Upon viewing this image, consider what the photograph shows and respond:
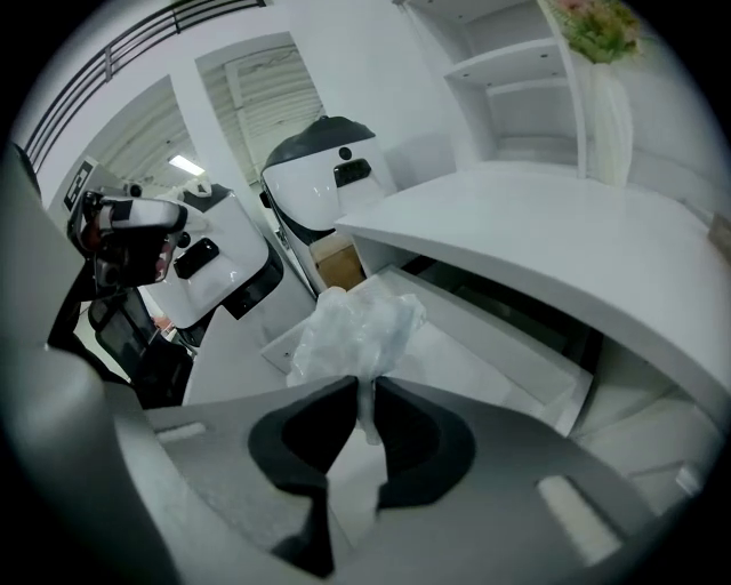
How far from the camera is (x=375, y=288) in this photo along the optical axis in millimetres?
350

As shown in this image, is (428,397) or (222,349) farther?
(222,349)

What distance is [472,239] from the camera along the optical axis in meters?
0.108

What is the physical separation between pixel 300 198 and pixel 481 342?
0.730 metres

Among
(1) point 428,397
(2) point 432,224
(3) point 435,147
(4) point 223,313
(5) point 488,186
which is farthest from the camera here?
(3) point 435,147

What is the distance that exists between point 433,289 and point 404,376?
146mm

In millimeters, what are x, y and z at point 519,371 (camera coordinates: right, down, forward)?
(196, 103, 166)

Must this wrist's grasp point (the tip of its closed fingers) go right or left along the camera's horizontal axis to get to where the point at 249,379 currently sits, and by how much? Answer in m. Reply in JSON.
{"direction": "left", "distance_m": 0.167}

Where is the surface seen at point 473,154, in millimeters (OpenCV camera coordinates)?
(285, -366, 344)

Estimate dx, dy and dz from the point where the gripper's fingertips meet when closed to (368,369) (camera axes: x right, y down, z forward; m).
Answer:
(0.008, -0.003, 0.000)

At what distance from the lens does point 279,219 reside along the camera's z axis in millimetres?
792

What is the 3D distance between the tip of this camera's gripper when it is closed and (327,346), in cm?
2.8

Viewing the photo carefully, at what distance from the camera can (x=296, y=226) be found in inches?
27.41

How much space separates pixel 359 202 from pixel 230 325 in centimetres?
63.8

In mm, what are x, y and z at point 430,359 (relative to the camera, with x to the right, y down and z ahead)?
(104, 111, 264)

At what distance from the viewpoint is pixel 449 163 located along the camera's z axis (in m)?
0.599

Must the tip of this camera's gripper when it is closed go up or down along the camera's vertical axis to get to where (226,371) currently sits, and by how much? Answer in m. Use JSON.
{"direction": "down", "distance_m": 0.053}

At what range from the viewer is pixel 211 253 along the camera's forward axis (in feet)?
1.703

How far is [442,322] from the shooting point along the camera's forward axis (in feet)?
0.911

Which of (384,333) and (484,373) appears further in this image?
(484,373)

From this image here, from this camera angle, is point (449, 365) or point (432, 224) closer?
point (432, 224)

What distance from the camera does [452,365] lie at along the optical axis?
241mm

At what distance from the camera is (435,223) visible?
148mm

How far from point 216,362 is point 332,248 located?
0.356 m

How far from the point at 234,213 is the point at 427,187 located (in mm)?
688

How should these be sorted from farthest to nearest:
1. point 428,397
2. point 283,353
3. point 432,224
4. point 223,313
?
point 283,353 > point 223,313 > point 432,224 > point 428,397

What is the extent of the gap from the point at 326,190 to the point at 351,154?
0.182 m
